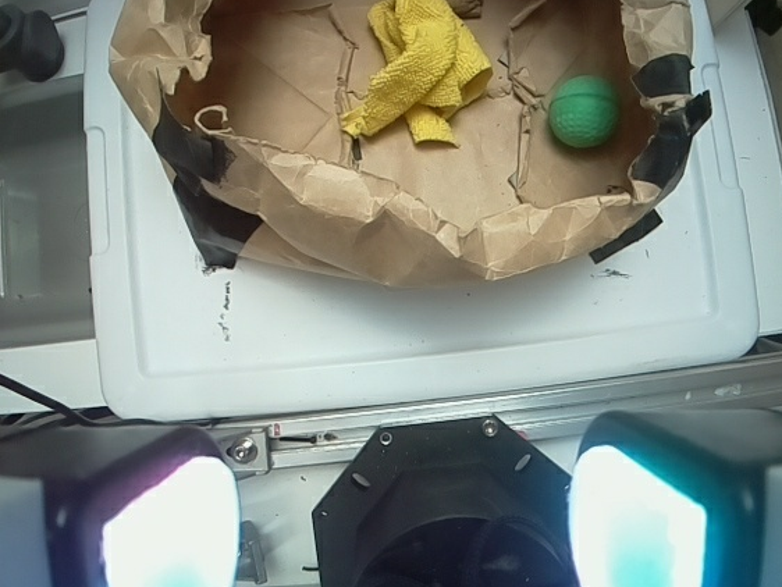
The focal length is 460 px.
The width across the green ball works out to 4 centimeters.
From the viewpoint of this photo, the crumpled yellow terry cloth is 24 centimeters away.
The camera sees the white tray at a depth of 27 centimeters.
